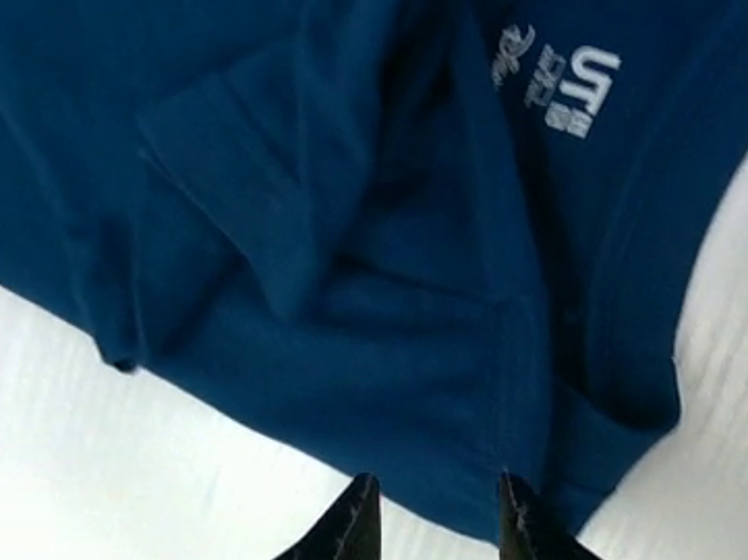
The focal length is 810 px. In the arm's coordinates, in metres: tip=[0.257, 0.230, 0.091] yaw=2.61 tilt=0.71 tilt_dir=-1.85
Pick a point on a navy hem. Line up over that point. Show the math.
Navy hem: at (305, 191)
Spot straight below the gripper: (496, 405)
Error right in the image ~ -0.044 m
Error up in the image ~ 0.057 m
Image right, in the arm's axes = (cos(yaw), sin(yaw)) = (cos(2.61), sin(2.61)) = (-0.862, 0.507)
Image up, in the arm's axes = (-sin(yaw), cos(yaw)) = (-0.507, -0.862)
Move = error right * image right + error up * image up = -0.044 * (-0.862, 0.507) + 0.057 * (-0.507, -0.862) = (0.009, -0.071) m
Goal = tip + move = (0.257, 0.230) + (0.009, -0.071) = (0.266, 0.159) m
Length of the move = sqrt(0.009**2 + (-0.071)**2) = 0.072 m
Already lined up (within 0.02 m)? 0.072 >= 0.02, so no
